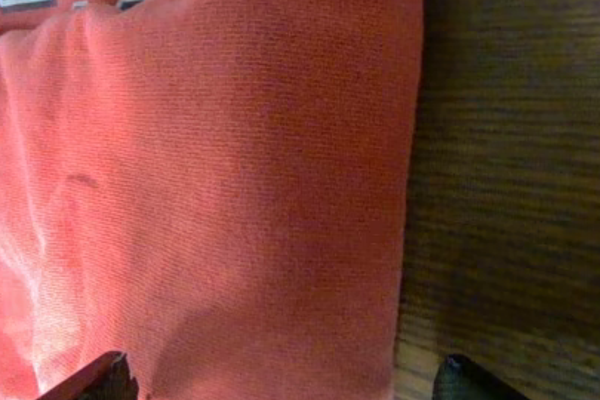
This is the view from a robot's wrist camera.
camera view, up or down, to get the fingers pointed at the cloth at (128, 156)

Up

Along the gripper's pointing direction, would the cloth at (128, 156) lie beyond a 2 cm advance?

Yes

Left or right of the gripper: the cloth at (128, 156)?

Left

